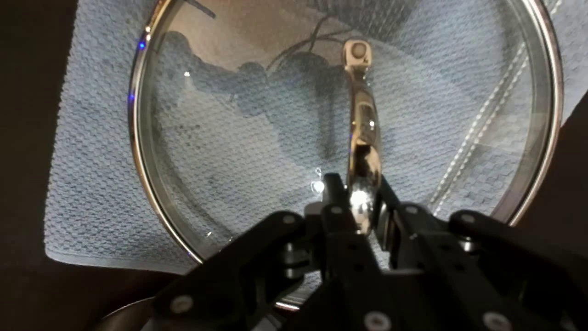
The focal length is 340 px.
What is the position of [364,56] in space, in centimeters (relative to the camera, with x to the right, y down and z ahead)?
(3.3, -5.3, 16.3)

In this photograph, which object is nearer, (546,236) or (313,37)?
(313,37)

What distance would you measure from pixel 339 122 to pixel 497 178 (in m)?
0.138

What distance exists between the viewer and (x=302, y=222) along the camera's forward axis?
0.399 ft

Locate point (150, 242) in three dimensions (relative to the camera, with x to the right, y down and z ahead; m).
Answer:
(-0.114, 0.059, 0.264)

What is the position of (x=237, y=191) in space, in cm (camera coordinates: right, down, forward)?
(-4.5, 1.9, 26.1)

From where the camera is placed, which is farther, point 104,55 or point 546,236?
point 546,236

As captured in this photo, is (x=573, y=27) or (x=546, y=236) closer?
(x=573, y=27)

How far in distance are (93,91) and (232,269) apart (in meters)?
0.193

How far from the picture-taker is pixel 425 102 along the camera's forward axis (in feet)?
0.821

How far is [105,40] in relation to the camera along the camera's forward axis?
21.7 centimetres

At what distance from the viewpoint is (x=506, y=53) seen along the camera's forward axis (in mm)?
242

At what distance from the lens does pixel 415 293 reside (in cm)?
8.9

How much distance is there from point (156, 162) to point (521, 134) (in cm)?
27.7

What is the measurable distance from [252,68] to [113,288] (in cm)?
21.6

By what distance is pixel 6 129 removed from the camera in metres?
0.233

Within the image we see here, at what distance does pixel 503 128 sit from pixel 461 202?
0.214 ft

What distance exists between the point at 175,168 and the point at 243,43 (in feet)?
0.337

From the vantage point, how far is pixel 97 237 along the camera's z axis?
0.828ft

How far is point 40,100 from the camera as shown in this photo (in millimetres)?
228

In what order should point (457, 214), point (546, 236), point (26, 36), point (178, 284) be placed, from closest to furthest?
point (178, 284) < point (457, 214) < point (26, 36) < point (546, 236)

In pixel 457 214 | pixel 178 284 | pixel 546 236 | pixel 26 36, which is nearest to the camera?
pixel 178 284

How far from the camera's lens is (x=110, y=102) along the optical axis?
0.760ft
